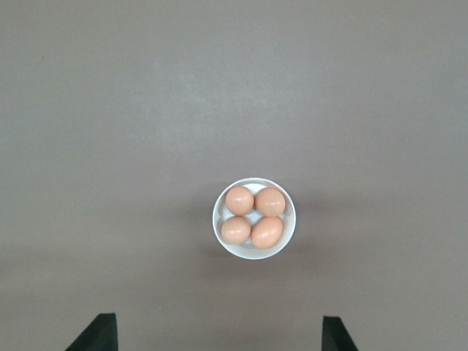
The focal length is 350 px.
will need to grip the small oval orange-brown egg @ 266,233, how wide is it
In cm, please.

4.3cm

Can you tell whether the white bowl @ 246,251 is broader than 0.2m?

no

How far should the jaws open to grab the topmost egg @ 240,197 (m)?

0.040m

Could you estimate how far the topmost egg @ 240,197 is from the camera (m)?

0.492m

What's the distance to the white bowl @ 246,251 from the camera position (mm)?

516mm

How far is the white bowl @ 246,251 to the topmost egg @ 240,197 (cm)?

8.4cm

